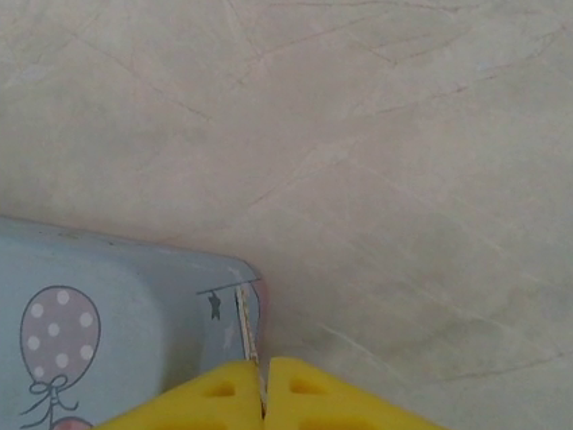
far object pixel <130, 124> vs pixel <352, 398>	Pixel <130, 124>
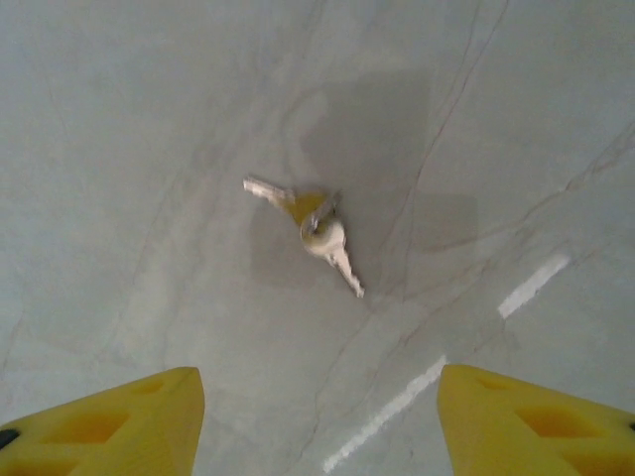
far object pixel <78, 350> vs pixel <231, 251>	Pixel <78, 350>
